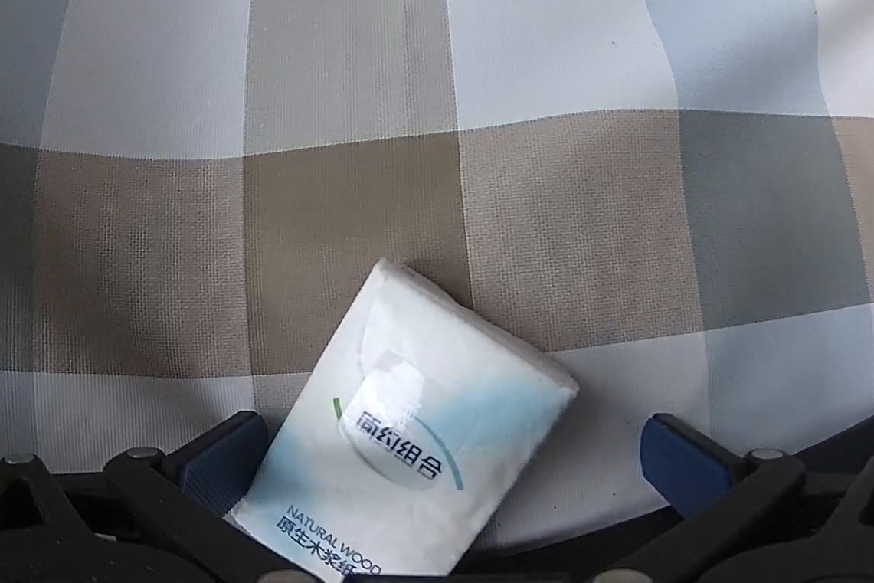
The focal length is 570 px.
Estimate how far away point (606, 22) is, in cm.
15.6
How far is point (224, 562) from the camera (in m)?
0.064
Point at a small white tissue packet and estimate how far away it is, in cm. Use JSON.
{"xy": [420, 414], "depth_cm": 10.9}
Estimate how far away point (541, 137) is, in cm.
15.1
